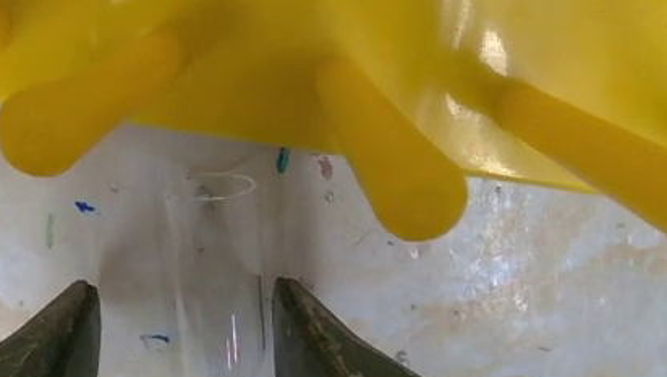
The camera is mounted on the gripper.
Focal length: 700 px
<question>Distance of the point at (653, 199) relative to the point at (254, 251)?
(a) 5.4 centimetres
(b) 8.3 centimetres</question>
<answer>b</answer>
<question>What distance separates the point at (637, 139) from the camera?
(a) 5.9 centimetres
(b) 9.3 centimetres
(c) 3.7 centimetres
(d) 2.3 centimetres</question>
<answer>b</answer>
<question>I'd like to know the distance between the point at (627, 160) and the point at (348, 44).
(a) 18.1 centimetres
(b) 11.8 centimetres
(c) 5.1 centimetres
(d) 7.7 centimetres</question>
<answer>c</answer>
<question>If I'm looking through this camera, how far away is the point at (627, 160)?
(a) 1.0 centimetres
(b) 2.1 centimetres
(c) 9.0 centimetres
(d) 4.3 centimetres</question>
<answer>c</answer>
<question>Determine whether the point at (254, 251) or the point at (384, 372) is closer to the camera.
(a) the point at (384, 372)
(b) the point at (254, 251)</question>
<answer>a</answer>
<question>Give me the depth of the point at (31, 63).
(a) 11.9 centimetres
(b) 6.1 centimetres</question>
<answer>a</answer>
